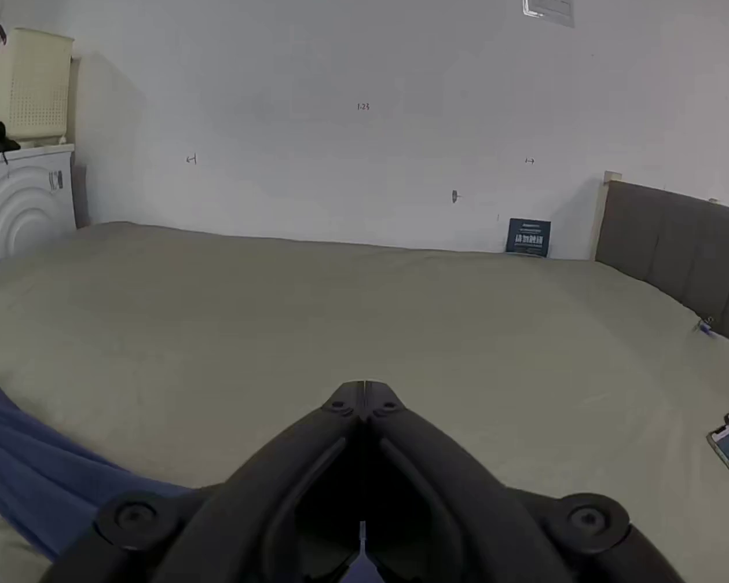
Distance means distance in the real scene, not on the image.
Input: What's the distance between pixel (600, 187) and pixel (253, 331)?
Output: about 50.4 inches
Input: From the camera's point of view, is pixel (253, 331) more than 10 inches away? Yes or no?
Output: yes
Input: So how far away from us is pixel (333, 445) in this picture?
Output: about 3.1 inches
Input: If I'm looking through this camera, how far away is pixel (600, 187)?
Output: about 39.9 inches
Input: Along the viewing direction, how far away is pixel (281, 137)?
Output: about 40.1 inches
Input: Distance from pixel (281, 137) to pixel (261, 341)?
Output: about 31.2 inches
